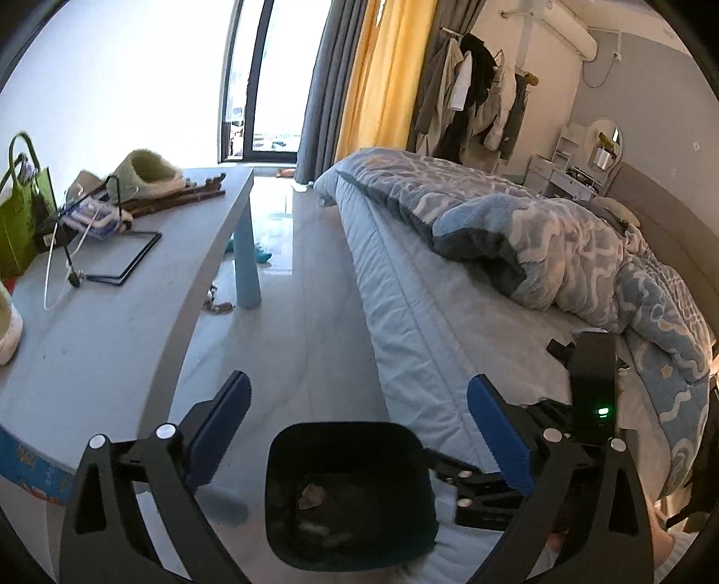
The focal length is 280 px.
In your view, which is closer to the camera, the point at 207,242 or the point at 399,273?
the point at 207,242

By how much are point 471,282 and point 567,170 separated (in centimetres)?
247.9

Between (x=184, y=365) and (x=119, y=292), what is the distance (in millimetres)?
508

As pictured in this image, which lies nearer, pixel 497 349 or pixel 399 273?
pixel 497 349

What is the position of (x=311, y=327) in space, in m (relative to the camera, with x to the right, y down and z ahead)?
(-0.145, 0.094, 0.875)

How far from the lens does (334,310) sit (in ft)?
3.122

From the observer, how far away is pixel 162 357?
0.209 metres

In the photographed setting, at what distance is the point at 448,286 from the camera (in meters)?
0.411

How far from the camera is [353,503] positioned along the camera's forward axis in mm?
473

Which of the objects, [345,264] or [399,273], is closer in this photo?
[399,273]

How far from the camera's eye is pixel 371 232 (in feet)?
2.278

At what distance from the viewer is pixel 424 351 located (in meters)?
0.393

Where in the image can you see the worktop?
[99, 324]

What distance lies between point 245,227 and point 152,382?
2.006 feet

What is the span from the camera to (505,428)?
0.073 metres

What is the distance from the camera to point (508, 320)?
1.166ft

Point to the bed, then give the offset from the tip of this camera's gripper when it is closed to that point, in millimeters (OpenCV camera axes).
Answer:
[432, 324], offset (111, 3, 266)

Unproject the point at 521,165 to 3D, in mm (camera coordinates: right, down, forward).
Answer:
(1527, -1236, 2018)

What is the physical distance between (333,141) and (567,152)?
2.158 meters
